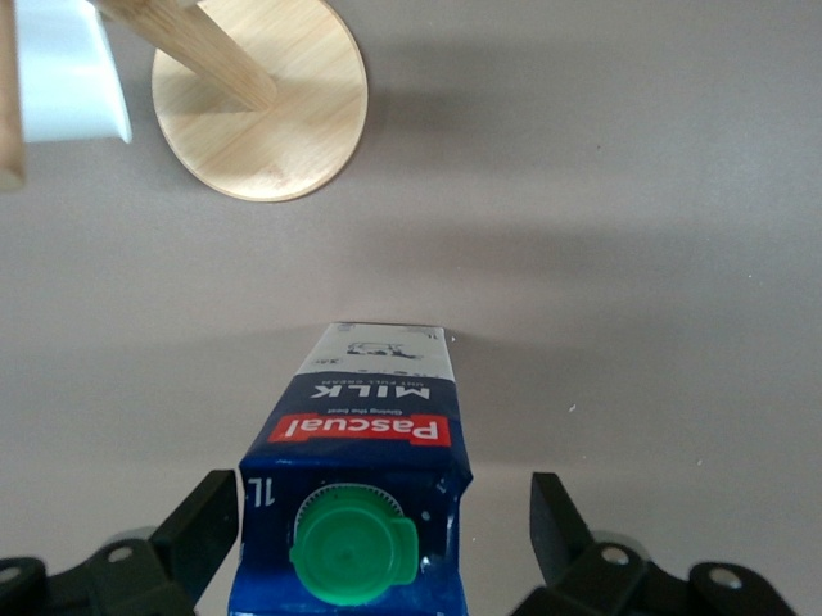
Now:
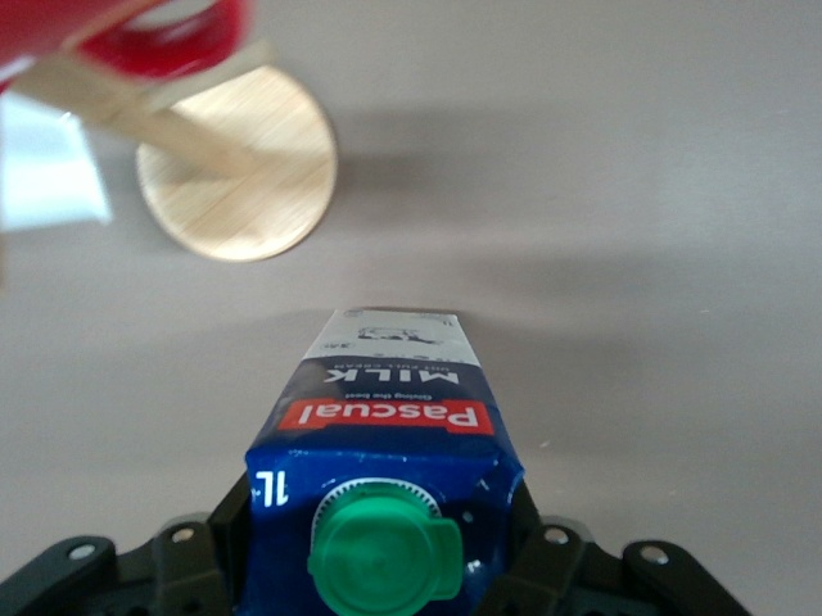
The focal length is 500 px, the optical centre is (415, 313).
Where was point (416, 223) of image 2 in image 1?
[451, 169]
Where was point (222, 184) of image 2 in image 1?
[245, 115]
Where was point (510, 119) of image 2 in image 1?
[559, 58]
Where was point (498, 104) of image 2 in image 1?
[547, 40]
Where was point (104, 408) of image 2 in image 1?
[114, 353]
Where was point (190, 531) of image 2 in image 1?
on the gripper
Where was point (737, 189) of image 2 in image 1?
[799, 145]
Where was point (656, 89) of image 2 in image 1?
[722, 29]
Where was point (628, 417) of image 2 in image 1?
[660, 384]
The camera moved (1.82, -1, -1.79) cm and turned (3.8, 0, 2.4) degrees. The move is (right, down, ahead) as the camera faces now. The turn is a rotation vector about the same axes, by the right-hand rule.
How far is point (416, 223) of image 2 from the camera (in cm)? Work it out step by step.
Same point in image 1: (451, 169)
Lens distortion: small
Corrected for the turn = (451, 169) rotated by (-3.8, 0, -2.4) degrees = (445, 203)
Shift in x = 445 - 416 = 29 px
Pixels from centre = 445 - 415 = 30 px
Depth = (focal length * move right - pixels from centre * move ahead) / shift = (500 * 1.82 - 30 * (-1.79)) / 29 = (910 - (-53.7)) / 29 = 963.7 / 29 = 33.2 cm
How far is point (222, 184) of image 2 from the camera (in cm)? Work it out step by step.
Same point in image 1: (245, 115)
Lens distortion: small
Corrected for the turn = (245, 115) rotated by (-3.8, 0, -2.4) degrees = (242, 159)
Shift in y = 159 - 184 = -25 px
Pixels from centre = 159 - 313 = -154 px
Depth = (focal length * move down - pixels from centre * move ahead) / shift = (500 * (-1) - (-154) * (-1.79)) / (-25) = (-500 - 275.66) / (-25) = -775.66 / (-25) = 31.0 cm
